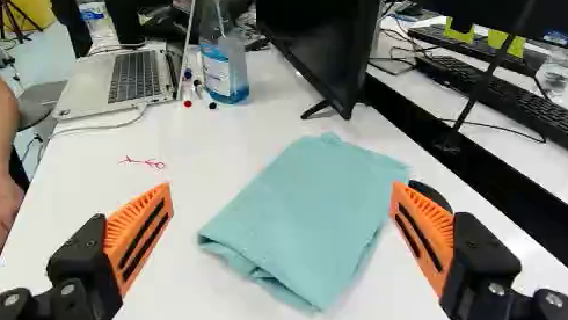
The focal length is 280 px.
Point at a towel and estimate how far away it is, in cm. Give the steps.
Pixel: (312, 211)
Endpoints: (254, 178), (370, 248)
Size in pixels = √((370 - 254)² + (248 - 178)²) = 135 px
Physical size ≈ 17.5 cm
Depth = focal length × physical size / size in pixels = 280 × 17.5 / 135 = 36.3 cm
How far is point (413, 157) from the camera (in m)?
0.453
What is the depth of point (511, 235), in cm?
33.5
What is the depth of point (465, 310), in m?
0.109
